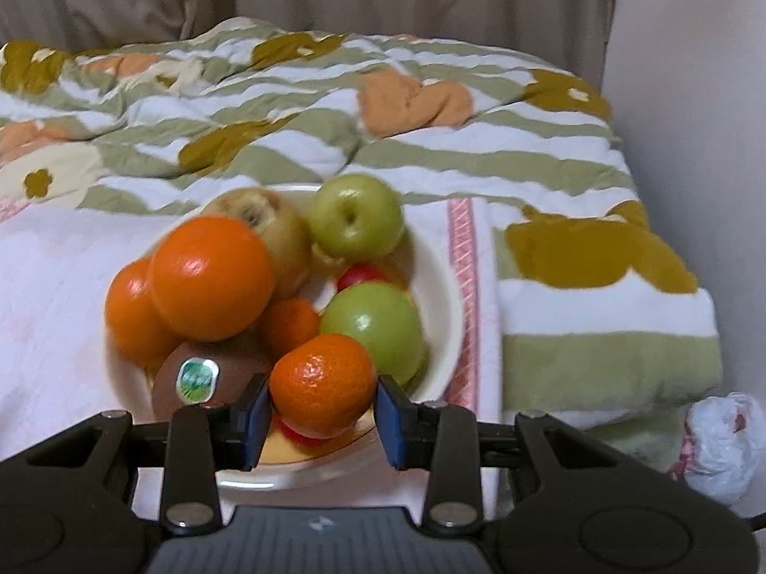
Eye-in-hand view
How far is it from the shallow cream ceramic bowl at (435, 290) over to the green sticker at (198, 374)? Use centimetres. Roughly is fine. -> It comes to 13 centimetres.
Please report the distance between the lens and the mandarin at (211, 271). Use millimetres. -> Around 188 millimetres.
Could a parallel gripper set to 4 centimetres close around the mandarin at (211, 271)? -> no
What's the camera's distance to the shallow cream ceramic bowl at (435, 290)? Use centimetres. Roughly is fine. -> It's 24 centimetres away.
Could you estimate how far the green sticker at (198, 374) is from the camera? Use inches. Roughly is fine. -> Roughly 8 inches from the viewpoint.
